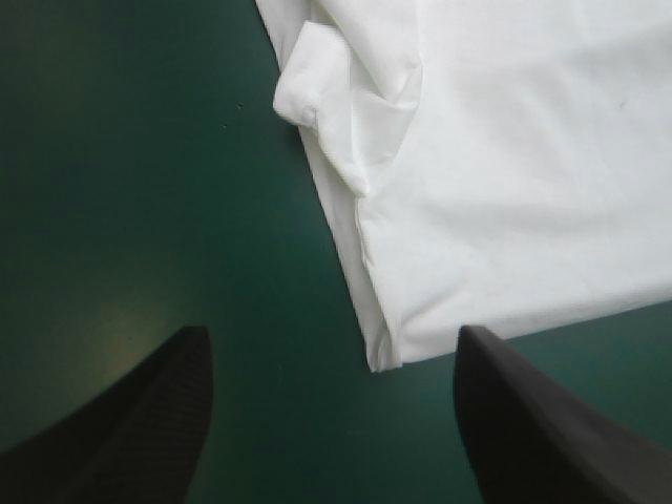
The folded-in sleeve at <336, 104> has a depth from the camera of 10.0 inches.
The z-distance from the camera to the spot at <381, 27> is 10.5 inches.
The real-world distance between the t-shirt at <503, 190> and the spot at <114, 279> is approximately 8.6 inches.
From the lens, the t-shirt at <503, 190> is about 11.2 inches away.
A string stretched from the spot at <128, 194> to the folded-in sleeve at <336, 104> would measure 5.0 inches.
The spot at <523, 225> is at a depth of 11.1 inches.
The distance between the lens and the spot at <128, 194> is 11.4 inches.
